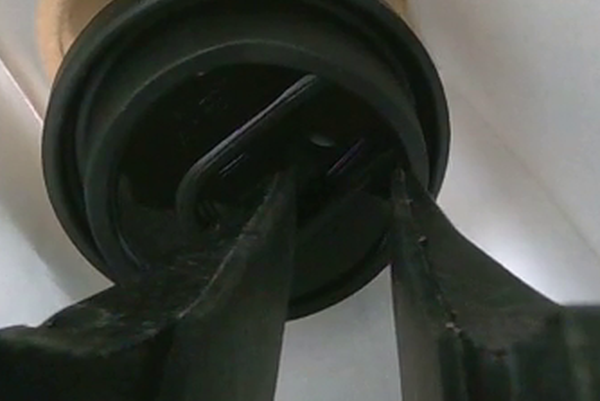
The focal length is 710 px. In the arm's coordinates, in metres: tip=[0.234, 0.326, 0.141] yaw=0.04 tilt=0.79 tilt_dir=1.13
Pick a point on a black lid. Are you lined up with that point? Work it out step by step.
Black lid: at (229, 72)
Where the gripper would land if it went straight down: (327, 179)
Error right in the image ≈ -0.019 m
Error up in the image ≈ 0.024 m
Image right, in the arm's axes = (cos(yaw), sin(yaw)) = (cos(0.04), sin(0.04)) = (0.999, 0.040)
Image up, in the arm's axes = (-sin(yaw), cos(yaw)) = (-0.040, 0.999)
Move = error right × image right + error up × image up = -0.019 × (0.999, 0.040) + 0.024 × (-0.040, 0.999) = (-0.020, 0.023) m
Target = tip + move = (0.234, 0.326) + (-0.020, 0.023) = (0.214, 0.349) m
Distance to move = √((-0.020)² + 0.023²) = 0.030 m
Lined up (within 0.02 m)? 0.030 ≥ 0.02, so no
